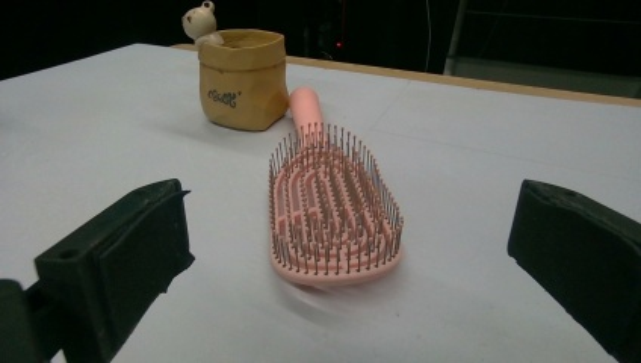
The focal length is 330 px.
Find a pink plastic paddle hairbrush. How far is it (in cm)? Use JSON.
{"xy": [333, 212], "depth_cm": 19.1}
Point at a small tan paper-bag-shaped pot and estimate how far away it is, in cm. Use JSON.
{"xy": [244, 77], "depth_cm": 27.4}
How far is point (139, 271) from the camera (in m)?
0.07
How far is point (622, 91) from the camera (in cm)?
130.9
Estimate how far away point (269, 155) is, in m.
0.27
